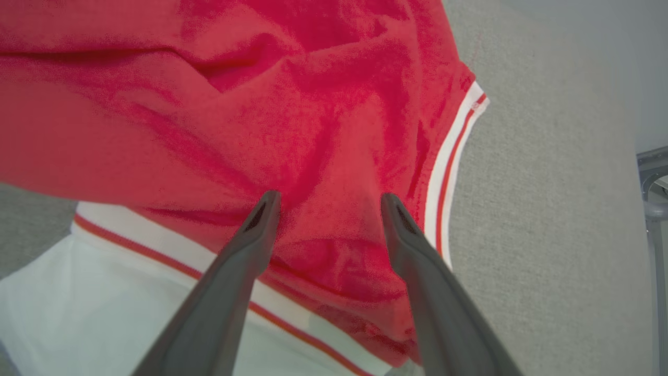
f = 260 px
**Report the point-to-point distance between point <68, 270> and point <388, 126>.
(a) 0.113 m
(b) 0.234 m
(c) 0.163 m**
c

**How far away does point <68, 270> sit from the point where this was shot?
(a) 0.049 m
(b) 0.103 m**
b

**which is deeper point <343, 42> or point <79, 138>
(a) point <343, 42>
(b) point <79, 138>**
a

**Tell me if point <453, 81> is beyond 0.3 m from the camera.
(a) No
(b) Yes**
a

